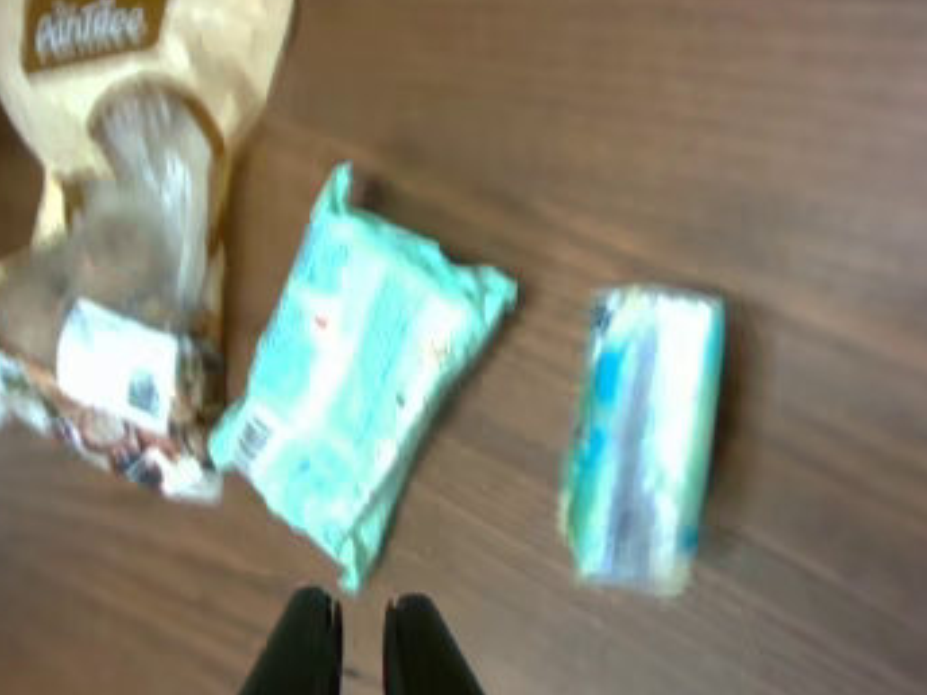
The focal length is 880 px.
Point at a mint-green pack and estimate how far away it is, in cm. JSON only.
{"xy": [386, 316], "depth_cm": 27.2}
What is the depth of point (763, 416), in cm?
24.3
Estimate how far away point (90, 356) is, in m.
0.334
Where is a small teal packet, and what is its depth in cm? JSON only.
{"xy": [656, 338], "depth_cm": 22.9}
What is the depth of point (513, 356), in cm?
28.3
